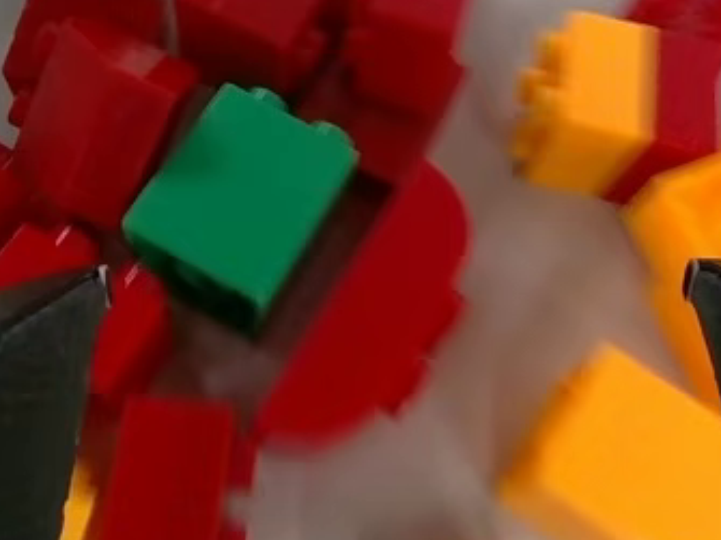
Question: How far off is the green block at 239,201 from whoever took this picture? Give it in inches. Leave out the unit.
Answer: 5.9

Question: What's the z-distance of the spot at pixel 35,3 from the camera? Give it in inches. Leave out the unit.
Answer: 6.7

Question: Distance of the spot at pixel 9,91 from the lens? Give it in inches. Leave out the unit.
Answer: 7.2

